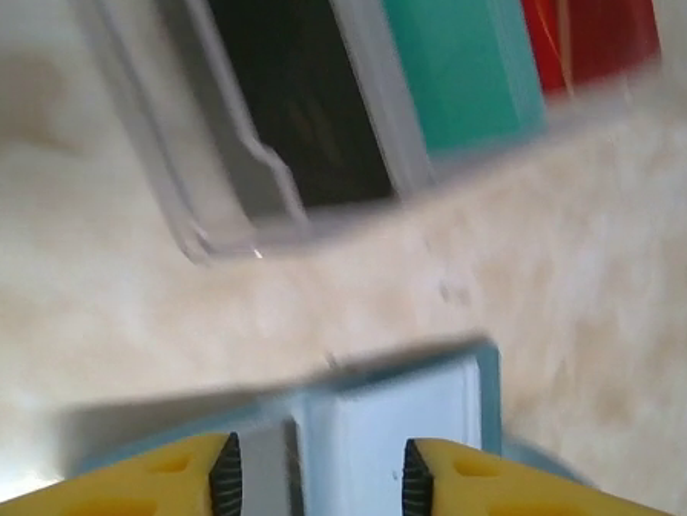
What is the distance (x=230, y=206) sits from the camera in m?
0.179

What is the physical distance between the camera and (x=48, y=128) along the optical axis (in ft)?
0.496

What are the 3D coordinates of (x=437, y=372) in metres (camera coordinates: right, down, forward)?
(0.034, 0.041, 0.219)

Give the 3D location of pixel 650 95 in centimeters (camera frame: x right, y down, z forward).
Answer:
(13.9, -7.3, 27.5)

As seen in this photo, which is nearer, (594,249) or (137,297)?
(137,297)

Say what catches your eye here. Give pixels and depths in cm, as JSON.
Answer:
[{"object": "card holder", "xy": [397, 424], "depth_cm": 21.5}]

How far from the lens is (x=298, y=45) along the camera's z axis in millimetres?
132

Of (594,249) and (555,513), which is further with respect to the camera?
(594,249)

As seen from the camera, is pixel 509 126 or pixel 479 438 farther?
pixel 479 438

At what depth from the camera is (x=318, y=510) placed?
0.200 metres

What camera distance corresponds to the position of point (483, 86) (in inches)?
5.77

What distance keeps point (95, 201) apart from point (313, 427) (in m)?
0.097

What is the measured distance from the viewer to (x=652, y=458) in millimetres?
312

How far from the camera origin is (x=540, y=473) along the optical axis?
0.078 m

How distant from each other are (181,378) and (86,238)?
0.050 m

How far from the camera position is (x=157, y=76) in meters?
0.163

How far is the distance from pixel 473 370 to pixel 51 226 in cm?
15.3

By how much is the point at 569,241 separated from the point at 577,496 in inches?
7.95
